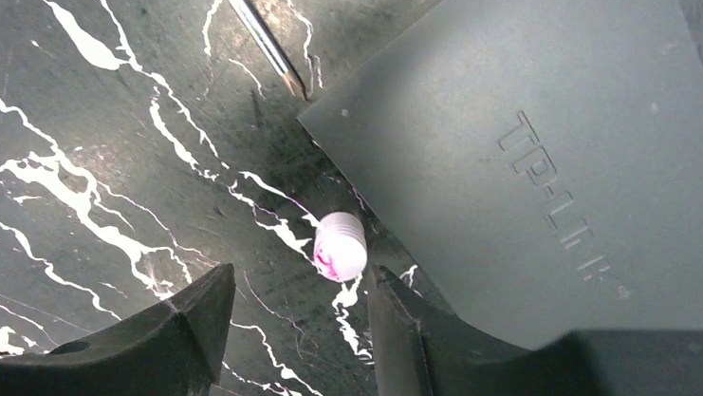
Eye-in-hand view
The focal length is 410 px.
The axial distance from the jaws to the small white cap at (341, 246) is 0.008 m.
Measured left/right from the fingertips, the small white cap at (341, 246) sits 0.015 m to the right.
